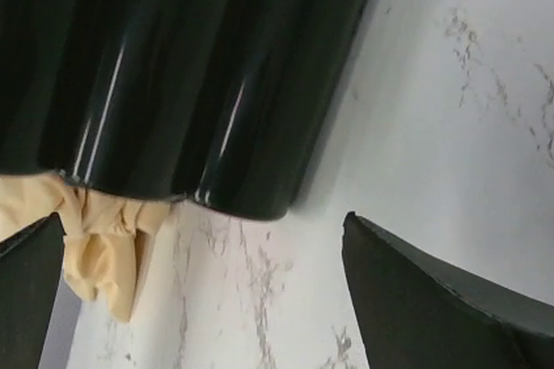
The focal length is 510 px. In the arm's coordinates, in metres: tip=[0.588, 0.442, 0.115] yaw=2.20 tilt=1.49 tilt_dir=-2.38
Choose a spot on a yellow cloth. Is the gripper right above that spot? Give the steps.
Yellow cloth: at (108, 227)
Spot straight below the gripper: (417, 275)
Error right in the picture ~ -0.225 m
Error up in the picture ~ 0.098 m
Picture right, in the arm's axes = (cos(yaw), sin(yaw)) = (cos(2.20), sin(2.20)) = (-0.589, 0.808)
Picture up, in the arm's axes = (-sin(yaw), cos(yaw)) = (-0.808, -0.589)
Move = error right * picture right + error up * picture up = -0.225 * (-0.589, 0.808) + 0.098 * (-0.808, -0.589) = (0.053, -0.240) m
New position = tip + move = (0.588, 0.442) + (0.053, -0.240) = (0.641, 0.202) m
Distance to move = sqrt(0.053**2 + (-0.240)**2) = 0.246 m
Lined up (within 0.02 m)? 0.246 >= 0.02, so no
